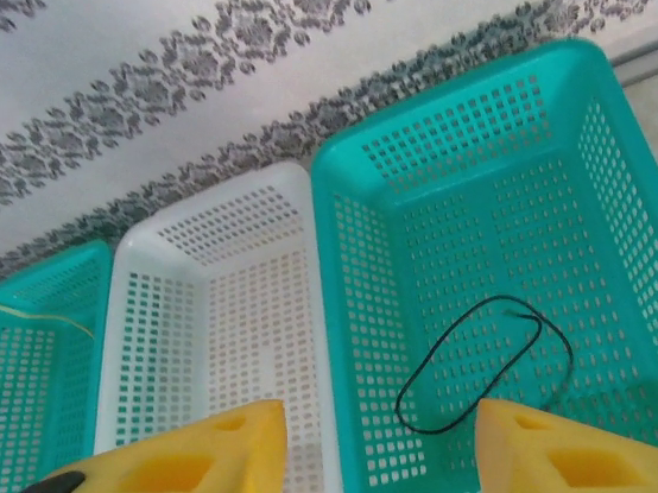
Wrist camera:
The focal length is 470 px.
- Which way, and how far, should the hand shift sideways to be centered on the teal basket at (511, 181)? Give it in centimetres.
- Right by 13.1 centimetres
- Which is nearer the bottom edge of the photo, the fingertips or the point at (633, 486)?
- The point at (633, 486)
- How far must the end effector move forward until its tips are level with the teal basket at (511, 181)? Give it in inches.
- Roughly 14.6 inches
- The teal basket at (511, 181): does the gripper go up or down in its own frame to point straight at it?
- Down
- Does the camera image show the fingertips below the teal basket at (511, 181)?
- Yes
